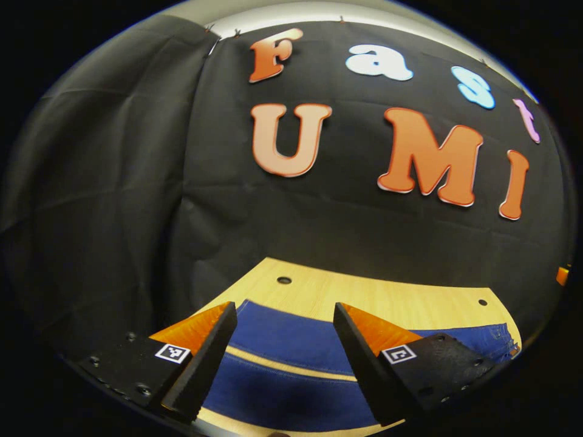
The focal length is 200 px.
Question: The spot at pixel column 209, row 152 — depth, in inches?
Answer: 27.7 in

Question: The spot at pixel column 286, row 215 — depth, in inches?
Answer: 29.4 in

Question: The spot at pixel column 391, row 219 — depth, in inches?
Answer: 23.9 in

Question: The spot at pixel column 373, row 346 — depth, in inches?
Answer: 2.8 in

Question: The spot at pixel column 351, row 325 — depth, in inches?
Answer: 3.9 in

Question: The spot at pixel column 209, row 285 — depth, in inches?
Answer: 38.1 in

